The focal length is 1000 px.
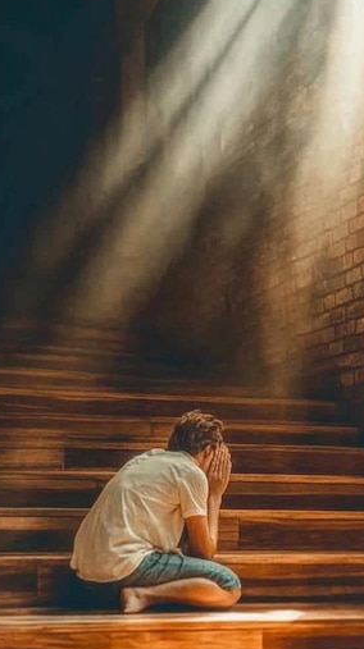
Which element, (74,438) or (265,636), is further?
(74,438)

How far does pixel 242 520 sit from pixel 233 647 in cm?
91

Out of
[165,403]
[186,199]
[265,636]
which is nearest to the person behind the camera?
[265,636]

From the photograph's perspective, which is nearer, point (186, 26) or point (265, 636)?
point (265, 636)

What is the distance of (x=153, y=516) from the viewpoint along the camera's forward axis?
3409 millimetres

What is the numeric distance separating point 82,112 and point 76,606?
6172mm

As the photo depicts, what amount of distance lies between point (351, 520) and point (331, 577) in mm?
441

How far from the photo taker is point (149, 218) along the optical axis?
26.9ft

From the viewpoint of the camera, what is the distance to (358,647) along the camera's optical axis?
3.24 m

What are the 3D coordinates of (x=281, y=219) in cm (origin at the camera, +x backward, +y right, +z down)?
(-613, 61, -64)

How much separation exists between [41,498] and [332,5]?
3.23 meters

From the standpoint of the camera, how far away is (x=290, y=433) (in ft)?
16.5

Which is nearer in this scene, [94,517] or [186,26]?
[94,517]

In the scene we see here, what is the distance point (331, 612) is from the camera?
134 inches

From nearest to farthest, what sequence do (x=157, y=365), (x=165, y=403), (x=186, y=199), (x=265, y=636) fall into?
(x=265, y=636) → (x=165, y=403) → (x=157, y=365) → (x=186, y=199)

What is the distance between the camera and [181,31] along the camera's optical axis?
8.01 m

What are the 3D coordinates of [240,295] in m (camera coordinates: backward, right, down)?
(-6.72, 0.39, -0.20)

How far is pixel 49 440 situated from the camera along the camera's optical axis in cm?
451

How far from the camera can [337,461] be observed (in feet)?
16.0

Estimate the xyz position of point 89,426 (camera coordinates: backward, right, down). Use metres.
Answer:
(-4.74, -0.44, 0.49)

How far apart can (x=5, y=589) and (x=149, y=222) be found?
5031 mm

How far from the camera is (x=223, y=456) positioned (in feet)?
11.8

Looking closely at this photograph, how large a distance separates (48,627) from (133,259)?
517cm
